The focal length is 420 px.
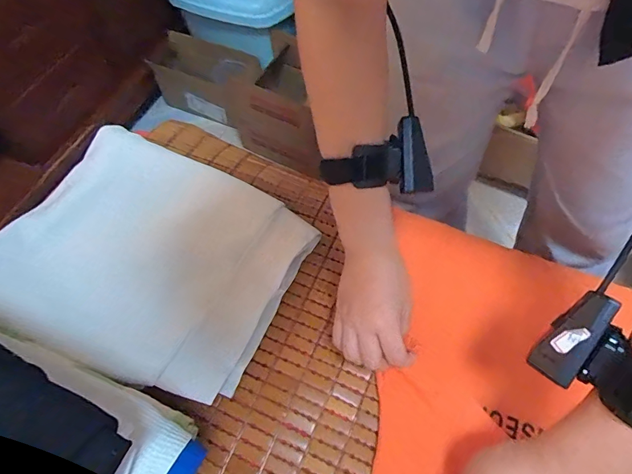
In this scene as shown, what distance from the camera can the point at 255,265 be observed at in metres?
0.452

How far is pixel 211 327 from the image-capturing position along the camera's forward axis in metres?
0.420

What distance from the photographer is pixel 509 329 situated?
1.448 feet

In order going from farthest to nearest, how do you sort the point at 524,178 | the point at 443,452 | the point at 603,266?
the point at 524,178 → the point at 603,266 → the point at 443,452

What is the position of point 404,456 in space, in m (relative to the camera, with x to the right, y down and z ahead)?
(0.081, 0.199, 0.377)

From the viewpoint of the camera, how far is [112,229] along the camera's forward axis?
18.97 inches

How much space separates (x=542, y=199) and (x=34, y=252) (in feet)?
2.132

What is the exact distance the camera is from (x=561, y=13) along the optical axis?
37.4cm

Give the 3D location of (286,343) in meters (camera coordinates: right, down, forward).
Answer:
(-0.031, 0.113, 0.443)

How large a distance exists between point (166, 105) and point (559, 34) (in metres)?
1.244

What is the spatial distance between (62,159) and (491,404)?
111.8 cm

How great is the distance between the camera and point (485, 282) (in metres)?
0.474

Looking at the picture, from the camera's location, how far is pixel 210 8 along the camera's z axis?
1.095m

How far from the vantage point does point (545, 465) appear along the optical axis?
277 millimetres

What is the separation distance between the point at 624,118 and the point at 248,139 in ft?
3.006

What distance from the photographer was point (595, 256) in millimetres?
582

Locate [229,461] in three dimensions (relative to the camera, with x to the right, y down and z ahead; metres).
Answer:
(-0.080, 0.210, 0.391)

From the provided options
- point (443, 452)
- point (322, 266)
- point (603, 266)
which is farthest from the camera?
point (603, 266)

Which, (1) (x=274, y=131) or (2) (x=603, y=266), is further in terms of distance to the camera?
(1) (x=274, y=131)

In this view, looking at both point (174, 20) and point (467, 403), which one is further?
point (174, 20)

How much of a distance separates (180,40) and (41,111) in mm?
468

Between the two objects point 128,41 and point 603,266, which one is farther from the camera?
point 128,41

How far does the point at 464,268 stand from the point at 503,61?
22.8cm
